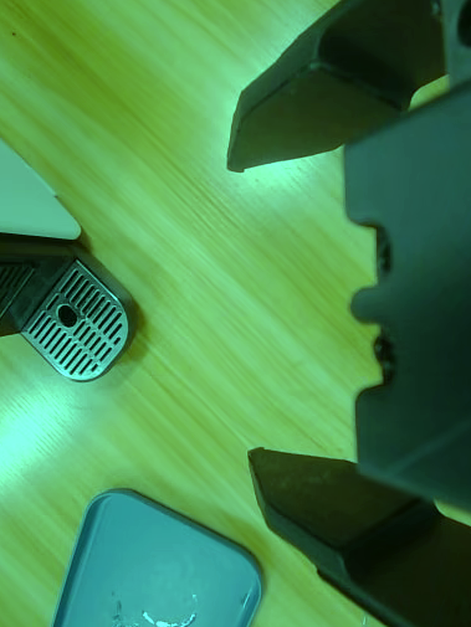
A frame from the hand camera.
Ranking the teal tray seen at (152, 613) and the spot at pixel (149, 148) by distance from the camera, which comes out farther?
The teal tray seen at (152, 613), by depth.
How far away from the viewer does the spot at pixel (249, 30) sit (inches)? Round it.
Close to 11 in.
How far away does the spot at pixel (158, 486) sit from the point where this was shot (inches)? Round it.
13 in, roughly.
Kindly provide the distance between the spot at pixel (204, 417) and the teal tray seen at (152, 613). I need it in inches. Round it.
About 8 in.
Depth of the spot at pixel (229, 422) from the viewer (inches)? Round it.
12 in from the camera.
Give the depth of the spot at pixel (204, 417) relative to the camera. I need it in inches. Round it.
I'd estimate 12 in.
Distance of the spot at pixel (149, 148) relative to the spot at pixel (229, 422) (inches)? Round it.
Looks like 9 in.
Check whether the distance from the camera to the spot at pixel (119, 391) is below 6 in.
No
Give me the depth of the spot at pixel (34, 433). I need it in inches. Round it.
Estimated at 14 in.
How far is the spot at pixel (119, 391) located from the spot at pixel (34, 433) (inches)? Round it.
4 in or so.
